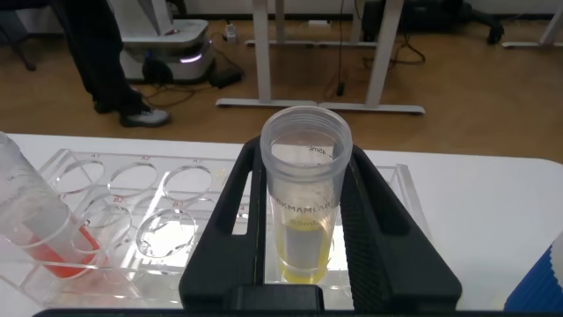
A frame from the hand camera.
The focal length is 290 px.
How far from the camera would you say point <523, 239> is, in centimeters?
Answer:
About 22cm.
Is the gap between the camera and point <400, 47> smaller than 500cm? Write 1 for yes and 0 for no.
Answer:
1
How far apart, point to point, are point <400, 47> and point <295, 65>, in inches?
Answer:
About 35in.
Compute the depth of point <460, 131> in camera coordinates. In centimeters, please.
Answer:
About 147cm.
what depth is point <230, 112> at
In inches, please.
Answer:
About 65in.
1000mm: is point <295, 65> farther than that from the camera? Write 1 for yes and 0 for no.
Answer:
1
